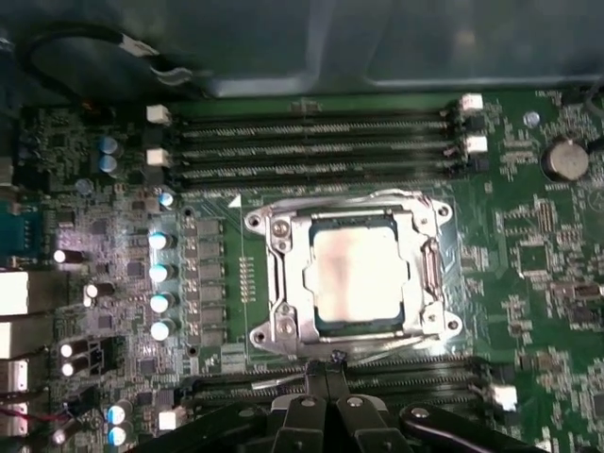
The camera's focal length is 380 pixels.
### How far is the point at x=291, y=273 from where the picture was taken?
roughly 17.8 centimetres

### What's the camera depth reading for the point at x=271, y=311?
roughly 17.7 centimetres

### What's the camera's distance to the point at x=495, y=270?
roughly 18.9 centimetres

### Is the point at x=68, y=226 less than 10 centimetres away from where the picture was taken? Reply YES or NO.
NO

### Find the distance between the point at x=114, y=394 and the camera.
roughly 17.6 centimetres

### Give the depth of the point at x=136, y=17 relative to the camera.
roughly 13.2 centimetres

